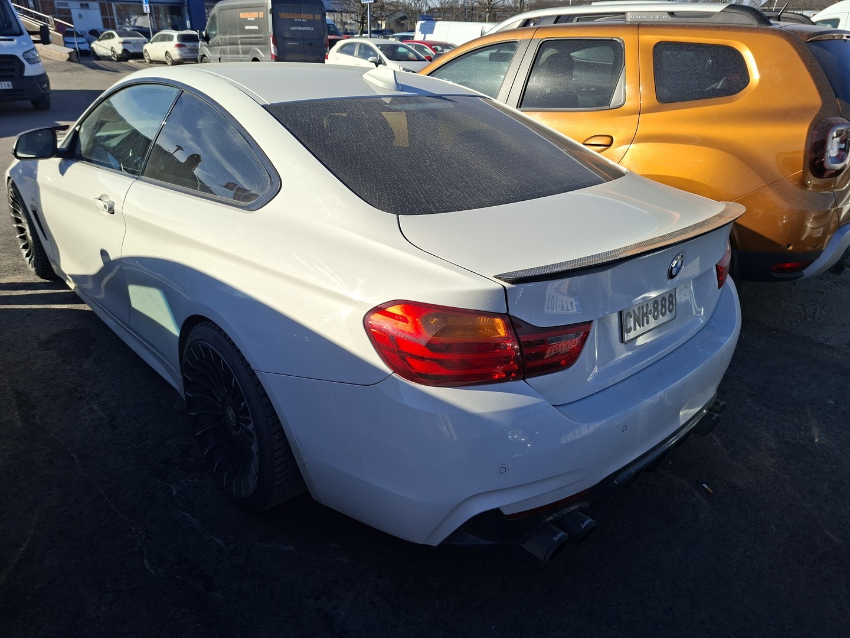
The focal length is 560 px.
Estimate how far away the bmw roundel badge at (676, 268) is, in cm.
149.8
